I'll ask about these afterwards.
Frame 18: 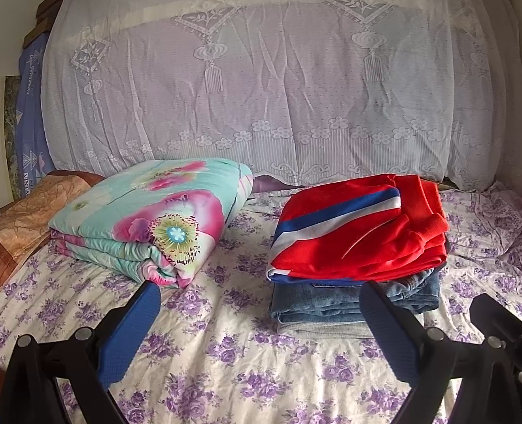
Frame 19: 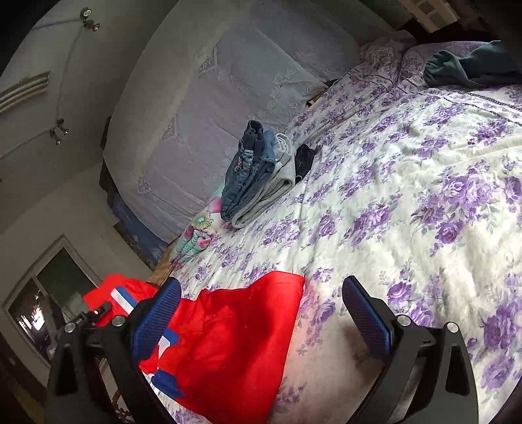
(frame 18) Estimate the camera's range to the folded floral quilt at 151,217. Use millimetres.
405 millimetres

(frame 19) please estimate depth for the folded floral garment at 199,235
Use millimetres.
743 millimetres

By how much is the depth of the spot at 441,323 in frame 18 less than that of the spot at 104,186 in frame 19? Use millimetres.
1439 millimetres

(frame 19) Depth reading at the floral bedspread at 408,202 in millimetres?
133 millimetres

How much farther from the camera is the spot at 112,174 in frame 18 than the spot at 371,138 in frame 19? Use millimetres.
517 millimetres

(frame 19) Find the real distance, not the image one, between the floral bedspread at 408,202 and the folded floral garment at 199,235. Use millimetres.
712 millimetres

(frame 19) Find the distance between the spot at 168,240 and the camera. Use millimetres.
1436 millimetres

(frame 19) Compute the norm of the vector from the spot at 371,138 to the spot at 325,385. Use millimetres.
362 millimetres

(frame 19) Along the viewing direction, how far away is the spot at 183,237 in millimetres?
826 millimetres

